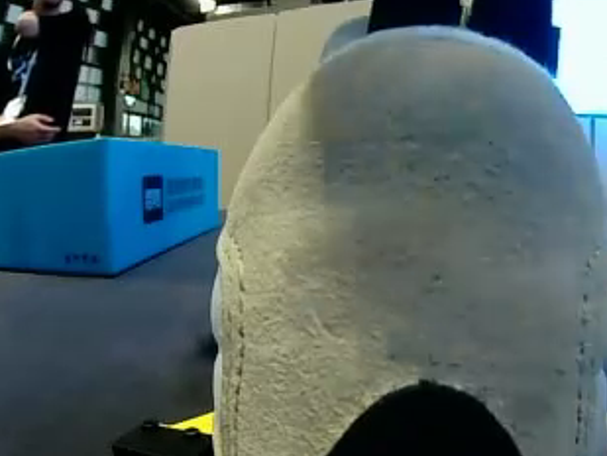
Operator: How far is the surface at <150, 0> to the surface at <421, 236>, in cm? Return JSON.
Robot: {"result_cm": 694.2}
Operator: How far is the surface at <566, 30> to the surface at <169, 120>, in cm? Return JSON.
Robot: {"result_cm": 246.1}
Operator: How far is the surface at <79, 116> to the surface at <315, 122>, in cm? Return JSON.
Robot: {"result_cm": 389.8}
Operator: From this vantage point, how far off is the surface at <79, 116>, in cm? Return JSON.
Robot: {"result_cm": 324.2}
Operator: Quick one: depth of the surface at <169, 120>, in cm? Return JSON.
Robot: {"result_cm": 271.4}
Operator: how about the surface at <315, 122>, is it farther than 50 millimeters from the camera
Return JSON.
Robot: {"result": true}
